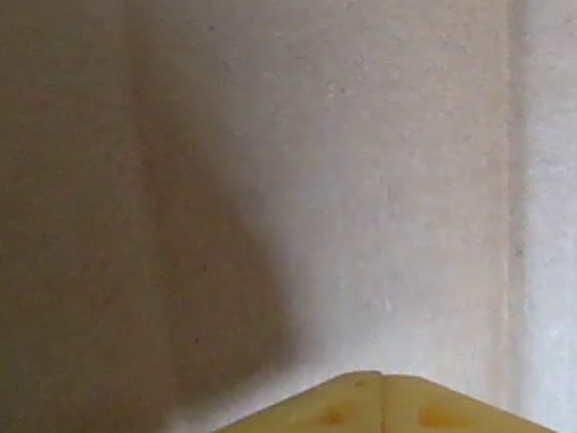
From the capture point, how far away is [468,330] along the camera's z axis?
0.408ft

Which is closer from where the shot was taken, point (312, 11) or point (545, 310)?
point (312, 11)

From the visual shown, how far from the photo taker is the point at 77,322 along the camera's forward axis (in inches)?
3.67

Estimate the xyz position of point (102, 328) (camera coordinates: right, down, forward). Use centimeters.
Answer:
(-2.1, 1.2, 9.5)

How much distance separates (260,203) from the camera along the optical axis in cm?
9.9

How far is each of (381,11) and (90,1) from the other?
38mm

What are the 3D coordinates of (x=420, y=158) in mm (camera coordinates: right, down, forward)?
(18, -8, 110)

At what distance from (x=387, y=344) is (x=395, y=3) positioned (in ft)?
0.16

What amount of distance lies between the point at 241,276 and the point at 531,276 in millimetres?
44

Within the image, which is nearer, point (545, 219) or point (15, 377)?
point (15, 377)

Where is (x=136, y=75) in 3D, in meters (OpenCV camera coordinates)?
(-0.016, -0.015, 0.085)

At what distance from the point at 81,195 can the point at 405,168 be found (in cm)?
4.4

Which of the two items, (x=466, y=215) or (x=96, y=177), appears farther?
(x=466, y=215)

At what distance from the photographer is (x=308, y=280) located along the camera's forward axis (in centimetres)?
10.6

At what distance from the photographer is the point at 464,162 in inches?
4.47

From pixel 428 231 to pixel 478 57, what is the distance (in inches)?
1.01

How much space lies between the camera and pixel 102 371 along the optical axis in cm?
9.7

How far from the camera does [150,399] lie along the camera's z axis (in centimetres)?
10.1

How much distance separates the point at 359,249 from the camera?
109 millimetres

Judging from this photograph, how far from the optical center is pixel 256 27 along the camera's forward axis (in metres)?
0.09

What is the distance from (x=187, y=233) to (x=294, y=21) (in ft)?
0.09
